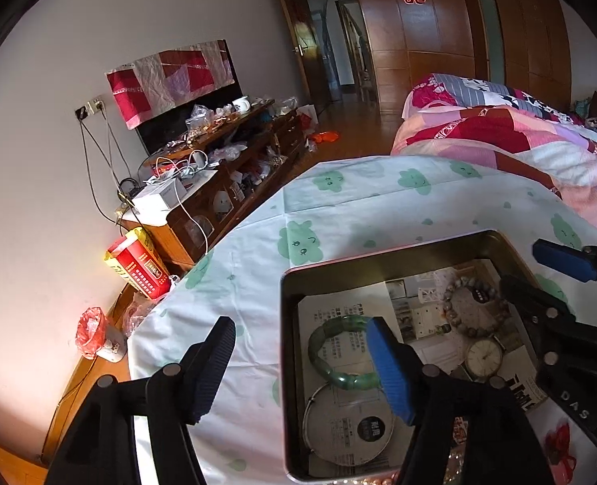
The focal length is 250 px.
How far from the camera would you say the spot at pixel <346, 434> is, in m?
~0.124 m
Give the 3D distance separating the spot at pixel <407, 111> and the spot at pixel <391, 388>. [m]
~1.870 m
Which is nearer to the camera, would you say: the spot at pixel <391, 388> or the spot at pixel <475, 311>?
the spot at pixel <391, 388>
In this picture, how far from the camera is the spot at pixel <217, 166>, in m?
~1.108 m
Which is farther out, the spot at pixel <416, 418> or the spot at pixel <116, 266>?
the spot at pixel <116, 266>
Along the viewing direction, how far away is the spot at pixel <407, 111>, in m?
~1.464 m
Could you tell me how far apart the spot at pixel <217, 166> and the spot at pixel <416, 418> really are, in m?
~1.213 m
